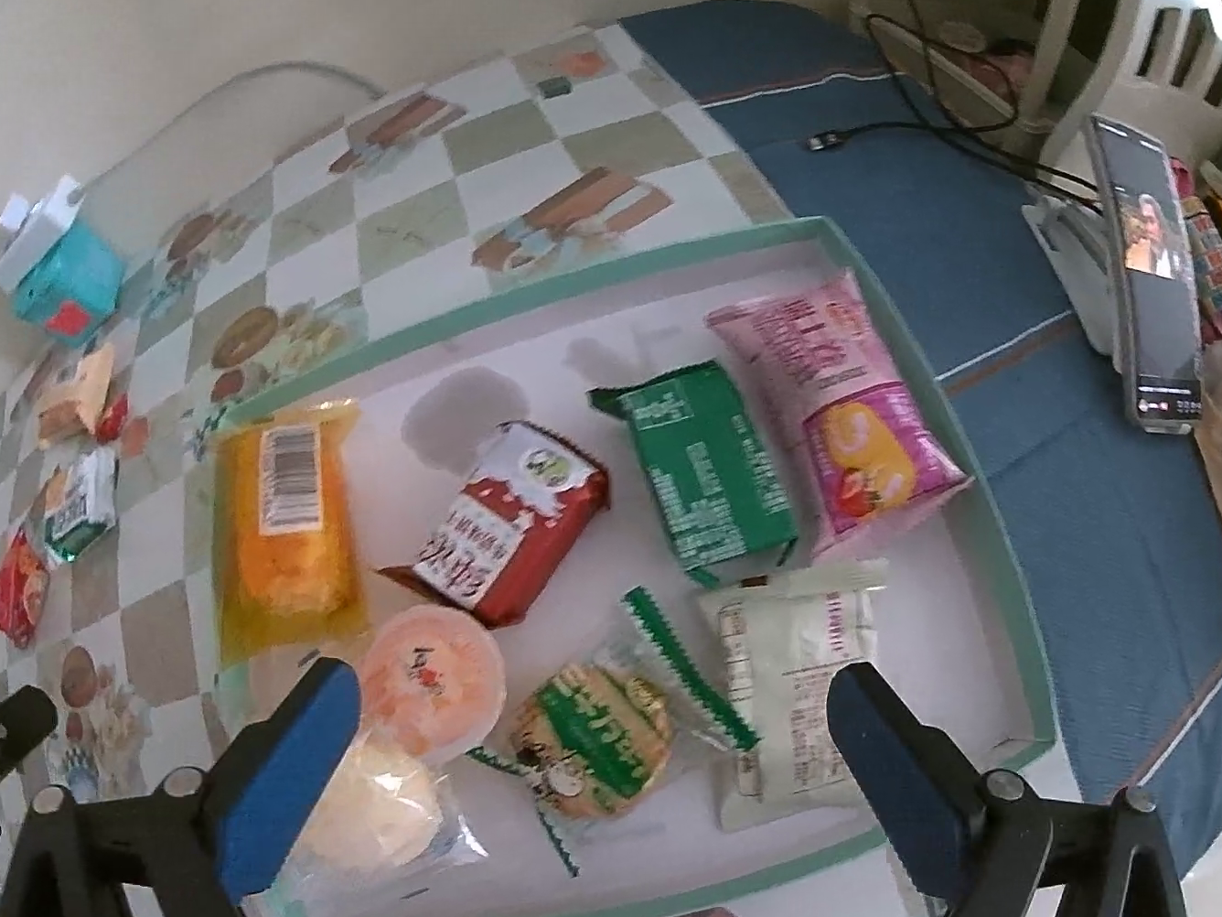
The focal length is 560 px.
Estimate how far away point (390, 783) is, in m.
0.156
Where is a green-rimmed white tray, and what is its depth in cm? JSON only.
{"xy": [927, 384], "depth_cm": 17.7}
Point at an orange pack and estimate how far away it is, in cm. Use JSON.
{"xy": [287, 531], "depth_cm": 18.2}
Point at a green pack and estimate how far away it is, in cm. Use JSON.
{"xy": [708, 485], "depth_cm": 17.9}
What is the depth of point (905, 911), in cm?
14.1
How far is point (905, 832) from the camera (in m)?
0.068
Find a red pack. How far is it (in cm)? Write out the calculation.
Pixel: (498, 549)
Endpoints: (458, 493), (558, 567)
Span in pixels = √((558 - 458)² + (567 - 493)²) = 124 px
True span ≈ 4.3 cm
Depth = focal length · true span / span in pixels = 560 · 4.3 / 124 = 19.4 cm
